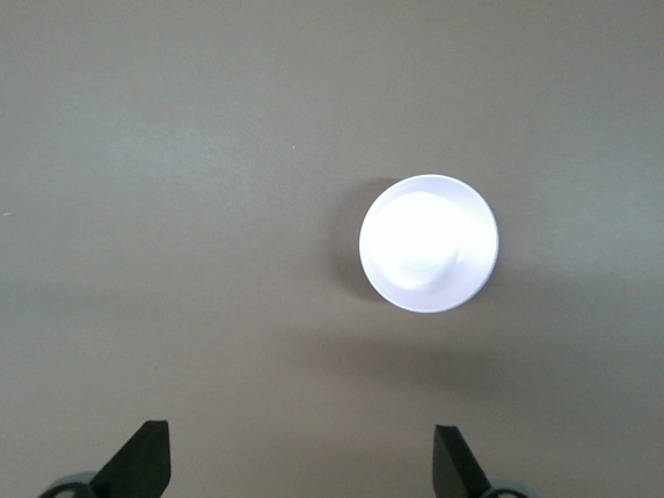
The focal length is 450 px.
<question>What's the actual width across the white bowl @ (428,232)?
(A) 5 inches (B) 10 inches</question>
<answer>(A) 5 inches</answer>
